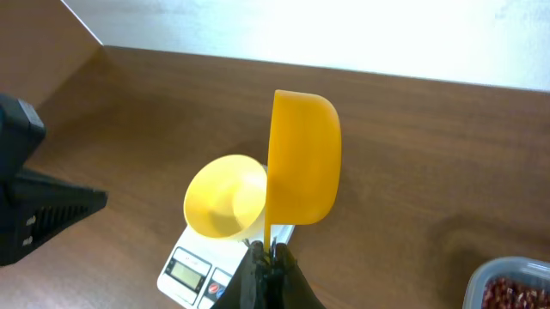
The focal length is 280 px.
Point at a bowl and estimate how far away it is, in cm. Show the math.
Location: (224, 202)
Edges: (221, 239), (227, 155)
Apparent span = sqrt((227 - 221)^2 + (239 - 155)^2) = 84 px
Real span: about 11.4 cm
Depth = focal length * real span / apparent span = 280 * 11.4 / 84 = 38.0 cm
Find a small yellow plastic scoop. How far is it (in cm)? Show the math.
Location: (304, 158)
Edges: (299, 224), (309, 94)
Apparent span = sqrt((309 - 299)^2 + (224 - 94)^2) = 130 px
Real span: about 4.9 cm
Depth = focal length * real span / apparent span = 280 * 4.9 / 130 = 10.6 cm
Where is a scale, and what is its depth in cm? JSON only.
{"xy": [203, 262], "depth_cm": 38.6}
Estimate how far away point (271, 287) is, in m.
0.075
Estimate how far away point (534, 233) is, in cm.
31.8
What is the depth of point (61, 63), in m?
0.861
